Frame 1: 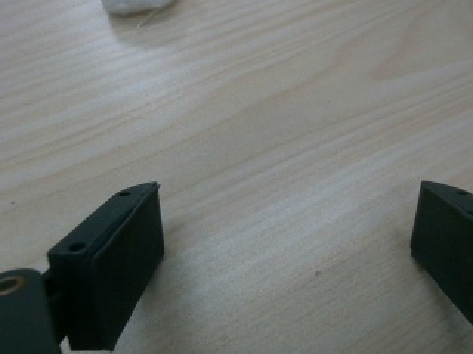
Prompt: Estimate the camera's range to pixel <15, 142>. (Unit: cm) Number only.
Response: 13.3

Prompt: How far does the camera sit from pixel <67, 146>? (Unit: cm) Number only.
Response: 13.1

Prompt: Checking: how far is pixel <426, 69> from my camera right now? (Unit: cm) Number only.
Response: 14.0

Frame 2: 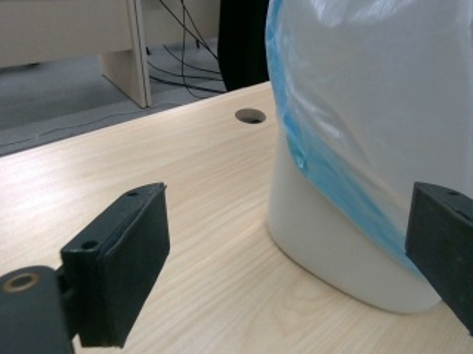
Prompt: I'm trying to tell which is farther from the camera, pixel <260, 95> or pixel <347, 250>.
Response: pixel <260, 95>

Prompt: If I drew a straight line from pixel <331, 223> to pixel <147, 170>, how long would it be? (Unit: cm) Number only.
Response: 23.4

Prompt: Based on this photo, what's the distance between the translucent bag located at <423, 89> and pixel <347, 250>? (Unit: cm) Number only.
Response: 14.1

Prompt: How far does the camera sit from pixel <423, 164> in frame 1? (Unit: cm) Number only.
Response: 11.7

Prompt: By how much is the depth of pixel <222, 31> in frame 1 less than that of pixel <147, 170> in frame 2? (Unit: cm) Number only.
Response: 22.8

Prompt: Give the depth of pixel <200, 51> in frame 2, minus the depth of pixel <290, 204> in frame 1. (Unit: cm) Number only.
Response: 226.3

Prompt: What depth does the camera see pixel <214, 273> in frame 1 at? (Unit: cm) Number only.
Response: 10.3

